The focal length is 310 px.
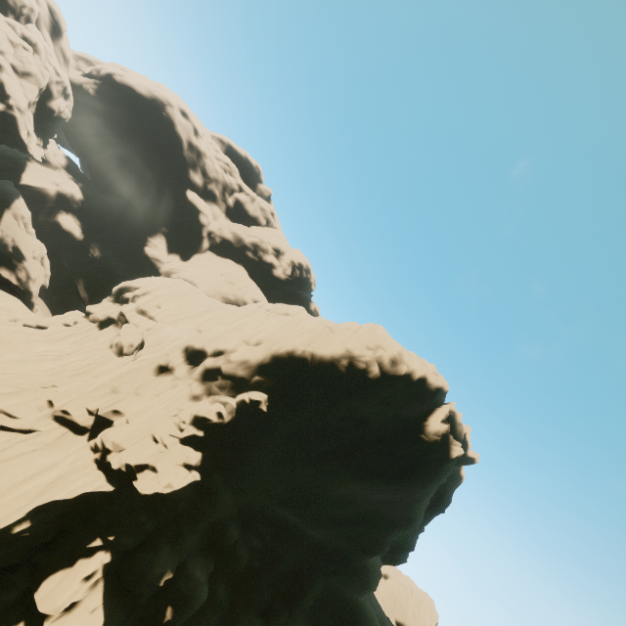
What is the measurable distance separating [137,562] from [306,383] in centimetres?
1257

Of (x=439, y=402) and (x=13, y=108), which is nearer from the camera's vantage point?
(x=439, y=402)

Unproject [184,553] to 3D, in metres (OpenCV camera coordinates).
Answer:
(-7.38, 13.77, 17.95)

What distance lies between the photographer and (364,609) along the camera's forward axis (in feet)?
94.2

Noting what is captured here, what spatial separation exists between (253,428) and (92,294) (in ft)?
238

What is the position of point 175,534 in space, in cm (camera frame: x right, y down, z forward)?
(-794, 1281, 1809)

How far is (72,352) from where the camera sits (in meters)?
27.8

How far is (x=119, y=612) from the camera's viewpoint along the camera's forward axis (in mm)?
14828

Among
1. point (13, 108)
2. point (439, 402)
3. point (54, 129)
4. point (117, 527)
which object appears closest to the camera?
point (117, 527)

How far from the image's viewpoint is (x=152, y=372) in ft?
79.5

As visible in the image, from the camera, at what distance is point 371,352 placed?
75.0ft

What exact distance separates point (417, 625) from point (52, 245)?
126504 mm

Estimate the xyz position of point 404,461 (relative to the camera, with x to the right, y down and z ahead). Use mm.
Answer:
(6259, 10142, 21422)

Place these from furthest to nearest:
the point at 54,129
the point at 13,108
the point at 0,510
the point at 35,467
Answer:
1. the point at 54,129
2. the point at 13,108
3. the point at 35,467
4. the point at 0,510

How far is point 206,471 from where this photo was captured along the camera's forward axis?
761 inches

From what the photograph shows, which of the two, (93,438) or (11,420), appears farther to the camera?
(93,438)

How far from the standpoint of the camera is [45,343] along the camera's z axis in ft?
90.5

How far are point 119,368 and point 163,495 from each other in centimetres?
1250

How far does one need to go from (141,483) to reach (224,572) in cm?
1055

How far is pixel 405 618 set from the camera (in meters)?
78.4

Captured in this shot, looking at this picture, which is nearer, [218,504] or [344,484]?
[218,504]

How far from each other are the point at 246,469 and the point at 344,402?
799cm

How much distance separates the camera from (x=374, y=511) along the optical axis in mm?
24328
